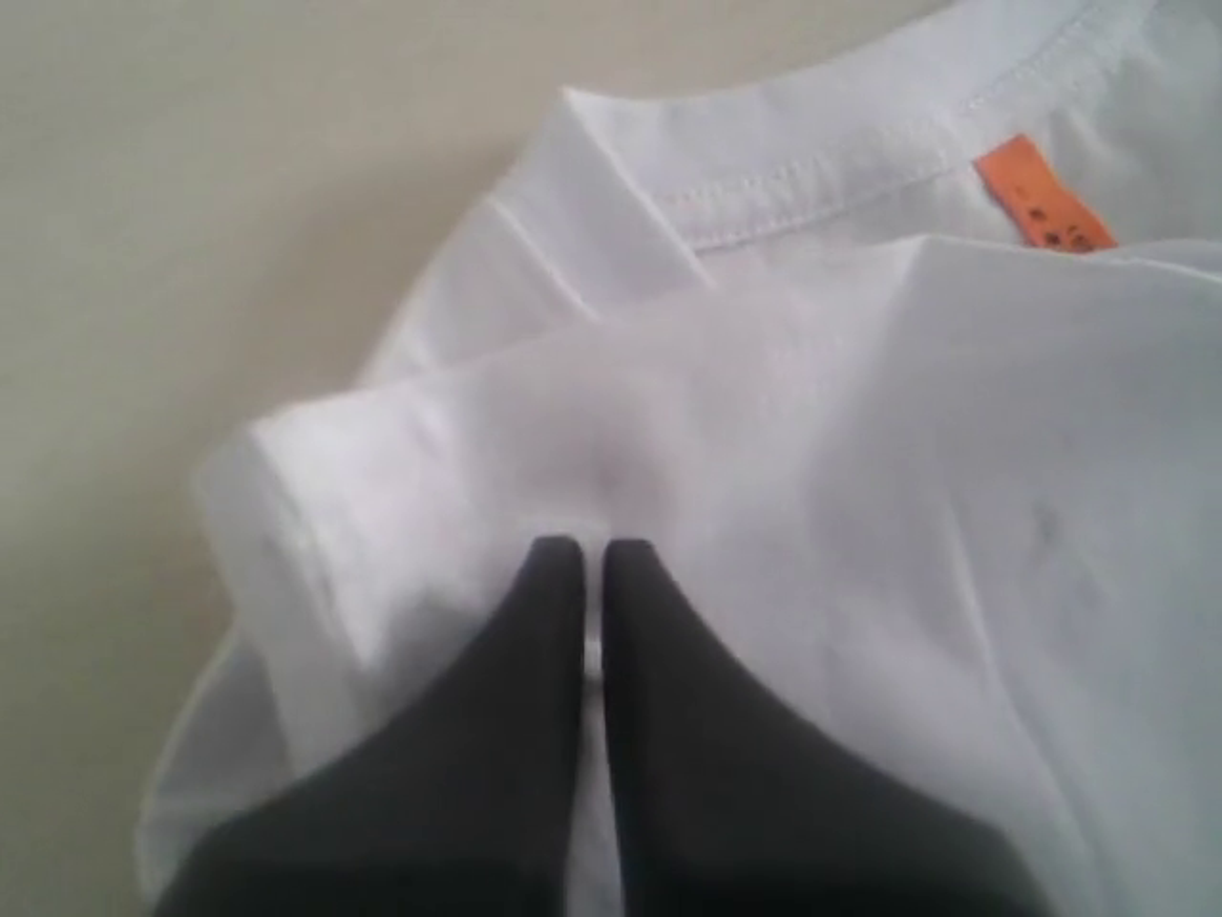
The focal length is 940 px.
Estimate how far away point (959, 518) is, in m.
0.152
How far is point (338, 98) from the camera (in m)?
0.149
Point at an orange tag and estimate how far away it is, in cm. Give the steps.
Location: (1054, 220)
Opposite edges: (994, 150), (1082, 251)
Span in the image = sqrt((1082 - 994)^2 + (251 - 150)^2) = 134 px
Real span: about 2.4 cm
Distance = focal length * real span / span in the image = 940 * 2.4 / 134 = 16.8 cm
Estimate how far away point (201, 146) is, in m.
0.143
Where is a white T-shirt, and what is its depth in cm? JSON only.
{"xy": [638, 201], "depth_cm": 14.7}
